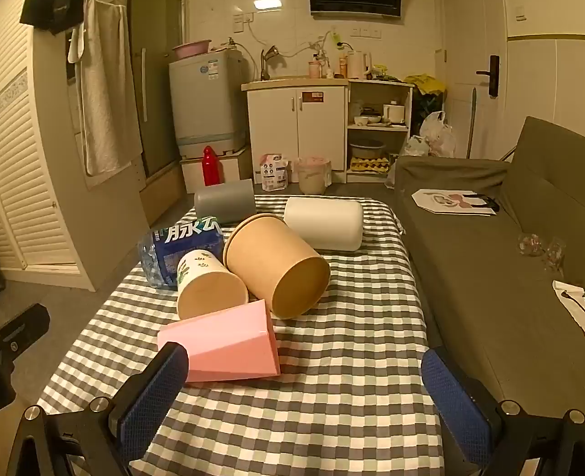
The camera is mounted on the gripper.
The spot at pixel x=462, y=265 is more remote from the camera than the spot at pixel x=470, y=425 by 23.9 inches.
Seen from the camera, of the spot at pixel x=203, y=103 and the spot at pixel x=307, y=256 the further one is the spot at pixel x=203, y=103.
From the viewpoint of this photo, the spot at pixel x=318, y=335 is 10.2 inches away.
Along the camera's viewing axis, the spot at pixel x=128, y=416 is 2.3 inches out.
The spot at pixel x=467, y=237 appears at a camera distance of 30.7 inches.
